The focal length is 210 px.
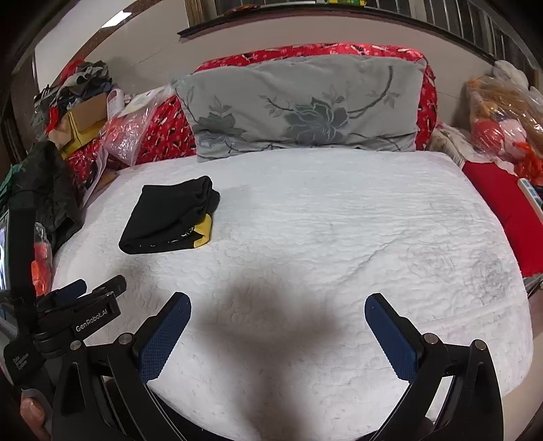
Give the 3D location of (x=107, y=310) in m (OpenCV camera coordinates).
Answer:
(-0.128, 0.059, 0.112)

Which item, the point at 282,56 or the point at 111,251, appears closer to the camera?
the point at 111,251

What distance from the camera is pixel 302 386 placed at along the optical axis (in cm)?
17.6

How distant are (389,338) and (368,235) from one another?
231mm

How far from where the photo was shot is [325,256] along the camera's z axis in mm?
274

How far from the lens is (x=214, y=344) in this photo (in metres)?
0.213

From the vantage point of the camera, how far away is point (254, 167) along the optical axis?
1.496 feet

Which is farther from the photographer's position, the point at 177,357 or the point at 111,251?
the point at 111,251

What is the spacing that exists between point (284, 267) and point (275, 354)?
4.39 inches

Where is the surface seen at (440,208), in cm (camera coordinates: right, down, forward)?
(30.3, -4.7, 30.2)

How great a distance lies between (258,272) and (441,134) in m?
0.863

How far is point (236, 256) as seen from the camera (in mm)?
288

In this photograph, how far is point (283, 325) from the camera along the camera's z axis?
0.722 ft

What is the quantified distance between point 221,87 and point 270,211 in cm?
33.9

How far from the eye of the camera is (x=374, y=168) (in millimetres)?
406

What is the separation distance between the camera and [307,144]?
519 millimetres

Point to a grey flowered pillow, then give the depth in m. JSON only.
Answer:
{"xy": [305, 109], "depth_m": 0.422}

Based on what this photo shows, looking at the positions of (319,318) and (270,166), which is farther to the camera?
(270,166)
